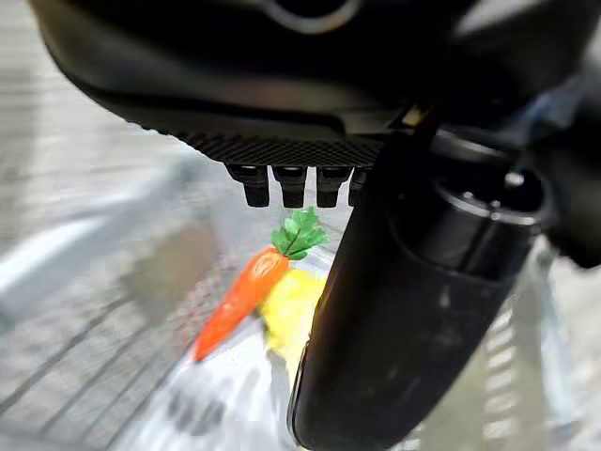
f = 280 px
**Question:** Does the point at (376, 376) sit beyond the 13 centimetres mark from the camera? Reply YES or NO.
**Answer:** NO

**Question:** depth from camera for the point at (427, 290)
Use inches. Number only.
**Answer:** 2.1

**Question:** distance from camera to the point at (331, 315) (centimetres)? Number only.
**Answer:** 7.2

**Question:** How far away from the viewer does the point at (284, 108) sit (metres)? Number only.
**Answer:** 0.065

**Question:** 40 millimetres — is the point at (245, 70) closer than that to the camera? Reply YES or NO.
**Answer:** NO

